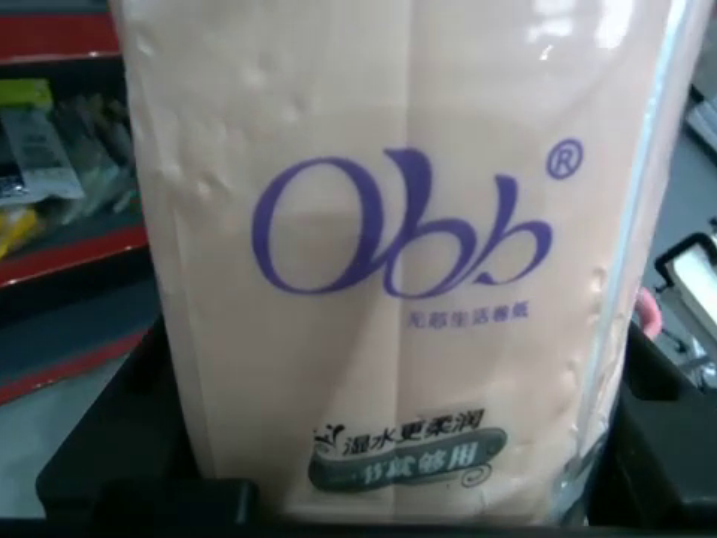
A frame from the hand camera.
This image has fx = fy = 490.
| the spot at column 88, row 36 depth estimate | 50.2 cm. |
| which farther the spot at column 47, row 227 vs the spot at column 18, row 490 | The spot at column 18, row 490. |
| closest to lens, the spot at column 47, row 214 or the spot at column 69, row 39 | The spot at column 69, row 39. |
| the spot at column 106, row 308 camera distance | 112.7 cm. |
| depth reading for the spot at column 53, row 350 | 105.1 cm. |
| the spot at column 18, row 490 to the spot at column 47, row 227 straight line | 60.7 cm. |
